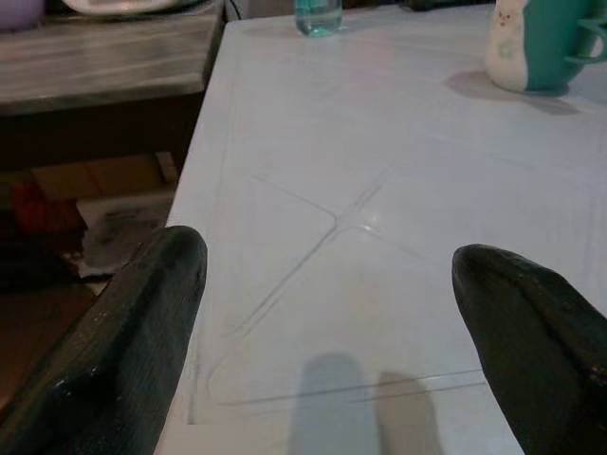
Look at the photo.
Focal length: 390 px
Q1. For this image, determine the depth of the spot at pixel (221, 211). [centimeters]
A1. approximately 21.8 centimeters

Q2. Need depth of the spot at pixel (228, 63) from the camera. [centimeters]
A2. approximately 46.5 centimeters

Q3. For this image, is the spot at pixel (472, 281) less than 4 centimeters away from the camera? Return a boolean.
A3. false

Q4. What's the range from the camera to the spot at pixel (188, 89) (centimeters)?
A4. approximately 42.0 centimeters

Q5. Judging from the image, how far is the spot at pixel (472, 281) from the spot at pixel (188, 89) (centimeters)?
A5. approximately 40.4 centimeters

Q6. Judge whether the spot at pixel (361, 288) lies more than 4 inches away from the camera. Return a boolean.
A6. true

